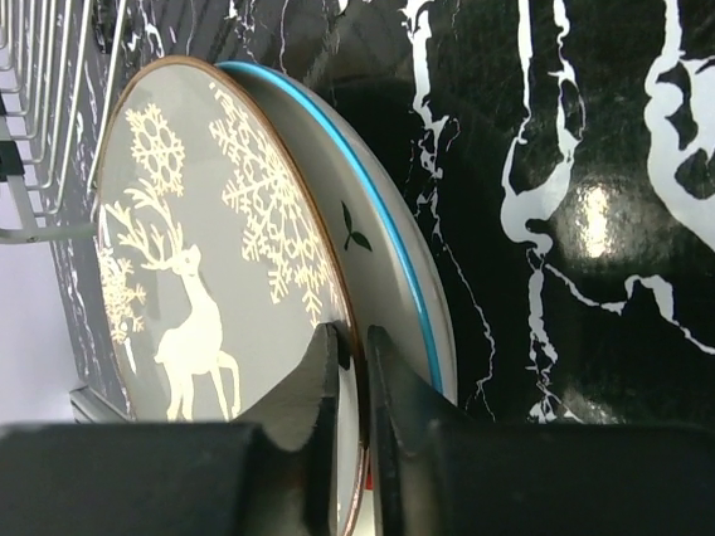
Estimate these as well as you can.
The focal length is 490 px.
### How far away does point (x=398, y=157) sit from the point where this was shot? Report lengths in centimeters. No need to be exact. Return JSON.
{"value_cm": 17}

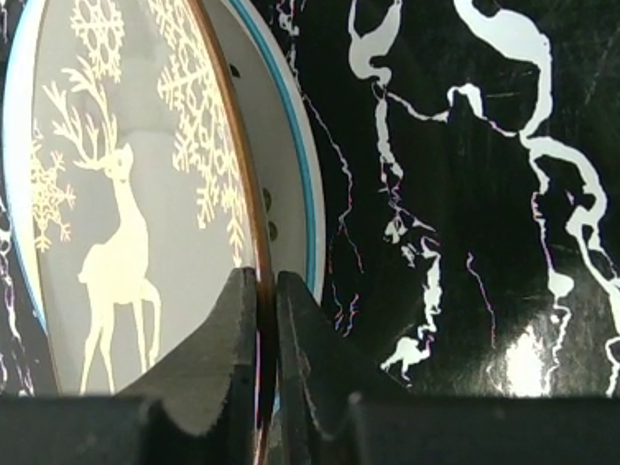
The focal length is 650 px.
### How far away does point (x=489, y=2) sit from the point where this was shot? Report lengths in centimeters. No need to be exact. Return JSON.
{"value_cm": 18}

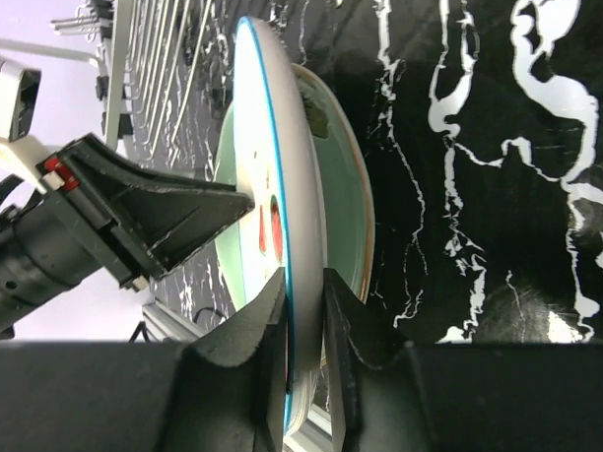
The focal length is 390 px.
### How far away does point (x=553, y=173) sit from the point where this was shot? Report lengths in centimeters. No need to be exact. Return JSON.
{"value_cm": 13}

